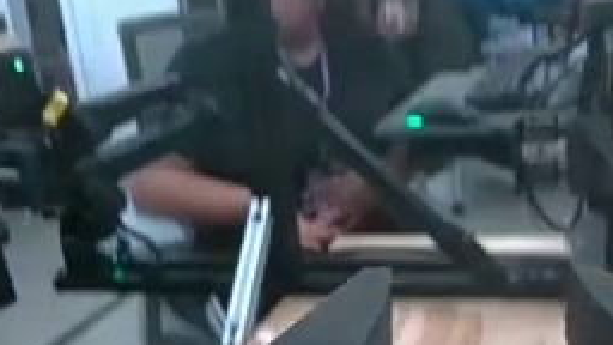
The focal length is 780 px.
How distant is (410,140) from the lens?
1275 millimetres

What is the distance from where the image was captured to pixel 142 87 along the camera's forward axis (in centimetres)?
100.2

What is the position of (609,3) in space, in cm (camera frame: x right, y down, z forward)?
(23.8, -13.3, 58.3)

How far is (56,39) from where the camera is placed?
4.312 metres

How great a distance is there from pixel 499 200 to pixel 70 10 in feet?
10.894

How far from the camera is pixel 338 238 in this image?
0.940 metres

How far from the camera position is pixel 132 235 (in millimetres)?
949

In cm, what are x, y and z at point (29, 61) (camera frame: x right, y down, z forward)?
(-27.6, -11.3, 82.5)

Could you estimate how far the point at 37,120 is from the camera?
32.93 inches

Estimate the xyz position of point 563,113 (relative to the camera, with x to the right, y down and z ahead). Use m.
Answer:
(0.193, -0.044, 0.561)

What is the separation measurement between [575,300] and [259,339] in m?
0.665

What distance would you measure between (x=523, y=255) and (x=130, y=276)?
0.436 metres

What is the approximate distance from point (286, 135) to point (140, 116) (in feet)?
0.924

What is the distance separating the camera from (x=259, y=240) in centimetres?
78.6

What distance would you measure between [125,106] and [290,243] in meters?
0.289

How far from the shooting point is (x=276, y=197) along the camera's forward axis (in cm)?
80.7

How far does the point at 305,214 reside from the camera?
33.48 inches
